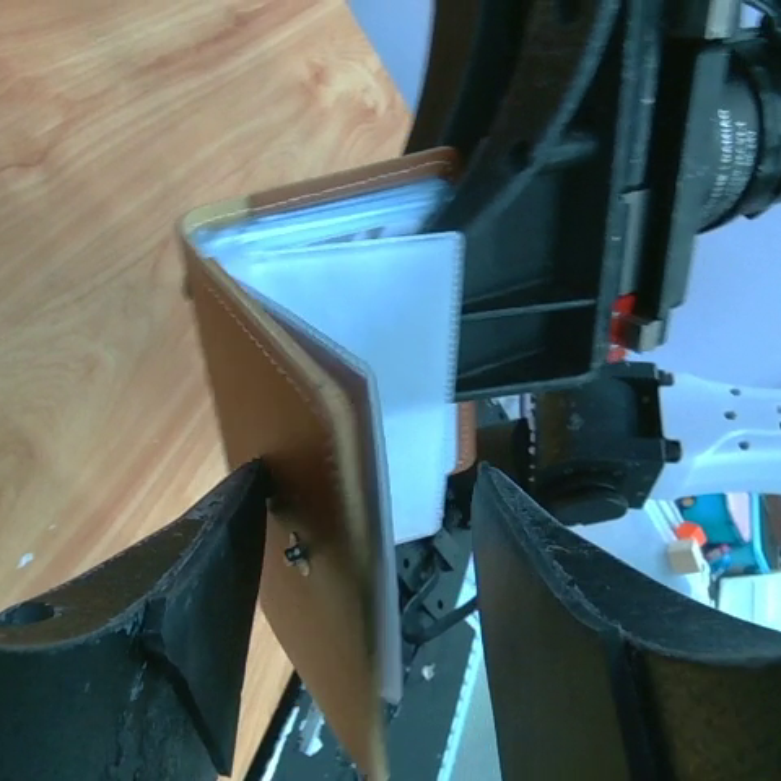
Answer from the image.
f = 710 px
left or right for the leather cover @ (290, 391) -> left
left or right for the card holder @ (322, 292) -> left
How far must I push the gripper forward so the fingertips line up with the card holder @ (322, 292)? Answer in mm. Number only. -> 43
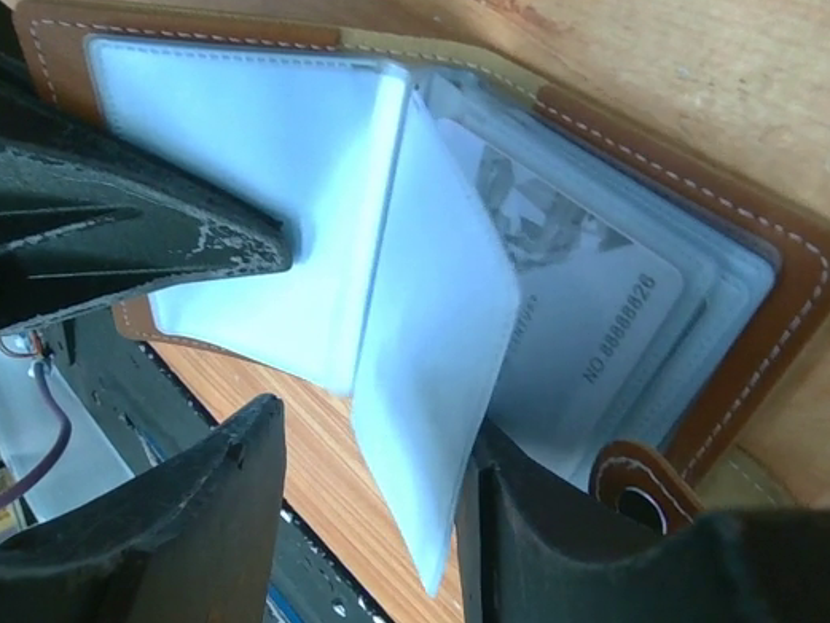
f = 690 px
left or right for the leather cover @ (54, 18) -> left
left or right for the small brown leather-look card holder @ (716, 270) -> right
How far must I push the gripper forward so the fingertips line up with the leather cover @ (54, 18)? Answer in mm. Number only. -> 40
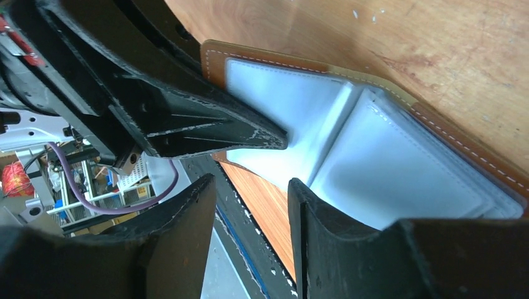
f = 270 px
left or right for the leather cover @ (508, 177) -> right
